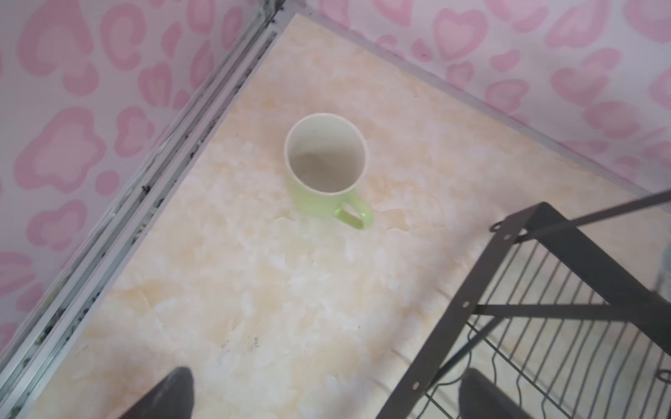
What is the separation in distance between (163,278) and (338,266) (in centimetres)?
20.3

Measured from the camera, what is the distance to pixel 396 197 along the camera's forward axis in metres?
0.388

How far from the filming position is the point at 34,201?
0.267 m

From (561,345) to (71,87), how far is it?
2.000ft

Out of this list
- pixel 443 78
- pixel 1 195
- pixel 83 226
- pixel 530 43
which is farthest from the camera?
pixel 443 78

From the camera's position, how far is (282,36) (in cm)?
43.6

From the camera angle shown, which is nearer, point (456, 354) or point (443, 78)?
point (456, 354)

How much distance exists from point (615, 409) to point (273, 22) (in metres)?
0.694

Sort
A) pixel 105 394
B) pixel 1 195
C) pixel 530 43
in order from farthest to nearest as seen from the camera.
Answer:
1. pixel 530 43
2. pixel 105 394
3. pixel 1 195

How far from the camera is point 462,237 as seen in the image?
0.387m

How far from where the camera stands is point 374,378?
0.313 meters

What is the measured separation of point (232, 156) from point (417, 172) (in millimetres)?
255

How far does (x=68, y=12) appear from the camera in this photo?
0.234 metres

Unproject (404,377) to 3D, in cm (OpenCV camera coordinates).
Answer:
(7.0, 16.2, 28.1)

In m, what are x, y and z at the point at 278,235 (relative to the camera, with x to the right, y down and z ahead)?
(-0.072, 0.032, 0.344)

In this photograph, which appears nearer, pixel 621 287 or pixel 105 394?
pixel 105 394

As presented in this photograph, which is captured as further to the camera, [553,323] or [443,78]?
[443,78]

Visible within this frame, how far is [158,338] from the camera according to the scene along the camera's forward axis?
28.7 cm

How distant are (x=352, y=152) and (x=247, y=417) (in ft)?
0.936

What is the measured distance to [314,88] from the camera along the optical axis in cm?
41.9

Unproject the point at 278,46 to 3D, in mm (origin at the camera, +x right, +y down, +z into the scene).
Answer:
(-87, -227, 429)

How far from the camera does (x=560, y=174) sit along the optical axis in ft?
1.469

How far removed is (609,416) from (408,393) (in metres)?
0.286
